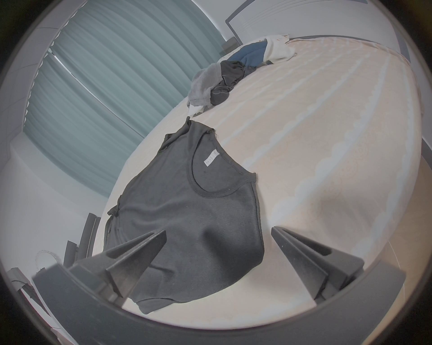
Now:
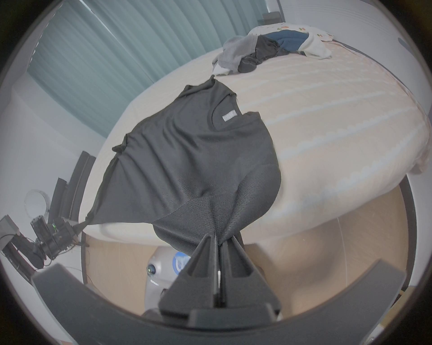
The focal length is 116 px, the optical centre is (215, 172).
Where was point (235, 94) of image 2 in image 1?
[213, 130]
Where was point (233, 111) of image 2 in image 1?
[215, 151]
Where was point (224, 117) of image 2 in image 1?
[206, 162]
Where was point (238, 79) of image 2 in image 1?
[214, 112]
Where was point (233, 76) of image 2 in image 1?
[209, 111]
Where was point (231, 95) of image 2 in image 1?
[209, 132]
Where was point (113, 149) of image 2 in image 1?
[110, 211]
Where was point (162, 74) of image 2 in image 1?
[151, 128]
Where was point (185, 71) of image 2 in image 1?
[167, 121]
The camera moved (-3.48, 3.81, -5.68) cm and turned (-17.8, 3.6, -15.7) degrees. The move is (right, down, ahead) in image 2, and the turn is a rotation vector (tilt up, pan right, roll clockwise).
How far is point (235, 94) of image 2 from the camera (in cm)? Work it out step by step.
In image 1: (213, 130)
Lens distortion: too large to triangulate
Depth by eye: about 26.8 cm
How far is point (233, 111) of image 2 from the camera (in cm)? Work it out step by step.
In image 1: (215, 151)
Lens distortion: too large to triangulate
Depth by eye: about 24.3 cm
